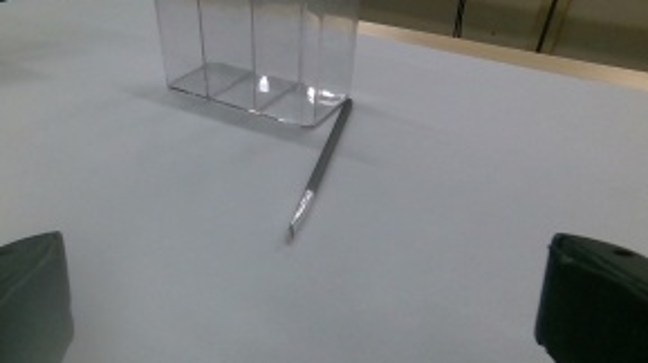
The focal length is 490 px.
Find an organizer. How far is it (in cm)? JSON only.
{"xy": [258, 16], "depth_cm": 28.1}
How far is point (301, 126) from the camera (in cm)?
31.0
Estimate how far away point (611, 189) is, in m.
0.25
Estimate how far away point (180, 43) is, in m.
0.33
